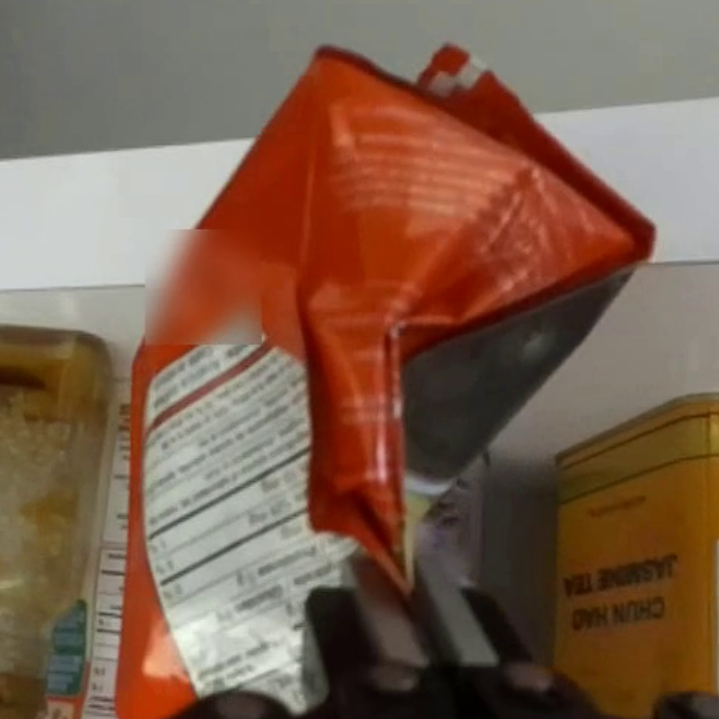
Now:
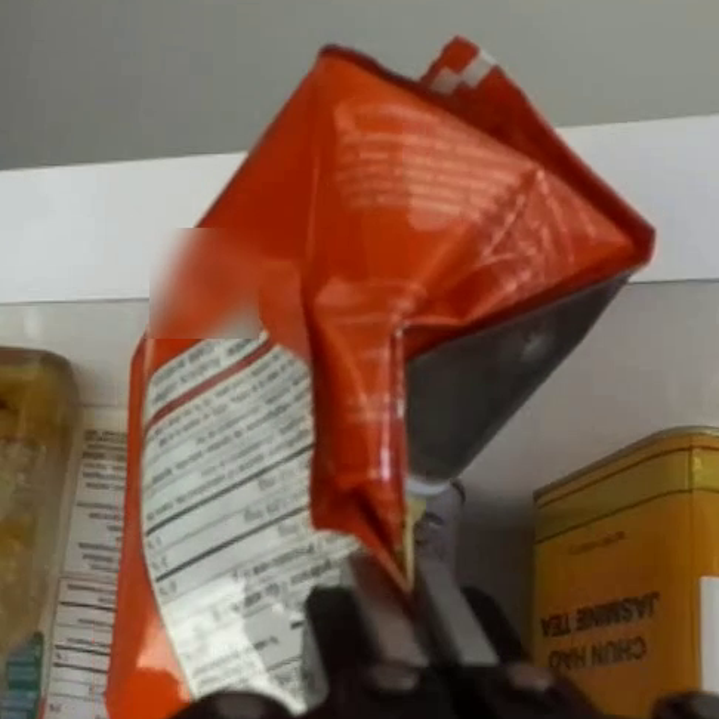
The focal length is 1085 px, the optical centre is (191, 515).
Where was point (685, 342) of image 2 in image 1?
[702, 316]
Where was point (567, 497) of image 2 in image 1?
[589, 459]
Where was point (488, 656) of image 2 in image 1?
on the gripper
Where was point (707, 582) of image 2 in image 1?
out of view
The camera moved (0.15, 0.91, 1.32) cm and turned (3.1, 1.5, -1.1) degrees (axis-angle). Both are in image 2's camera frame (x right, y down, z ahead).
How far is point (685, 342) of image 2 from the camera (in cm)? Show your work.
In image 1: (702, 316)
Lens distortion: small
Corrected for the turn = (702, 316) rotated by (-3.1, -1.5, 1.1) degrees = (667, 387)
Disparity in y = 387 - 342 = 45 px
Pixels from centre = 387 - 515 = -128 px
Depth = (focal length * move down - pixels from centre * move ahead) / disparity = (1085 * 0.91 - (-128) * 1.32) / 45 = (987.35 - (-168.96)) / 45 = 1156.31 / 45 = 25.7 cm
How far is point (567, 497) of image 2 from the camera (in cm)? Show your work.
In image 1: (589, 459)
Lens distortion: small
Corrected for the turn = (589, 459) rotated by (-3.1, -1.5, 1.1) degrees = (557, 525)
Disparity in y = 525 - 497 = 28 px
Pixels from centre = 525 - 515 = 10 px
Depth = (focal length * move down - pixels from centre * move ahead) / disparity = (1085 * 0.91 - 10 * 1.32) / 28 = (987.35 - 13.2) / 28 = 974.15 / 28 = 34.8 cm
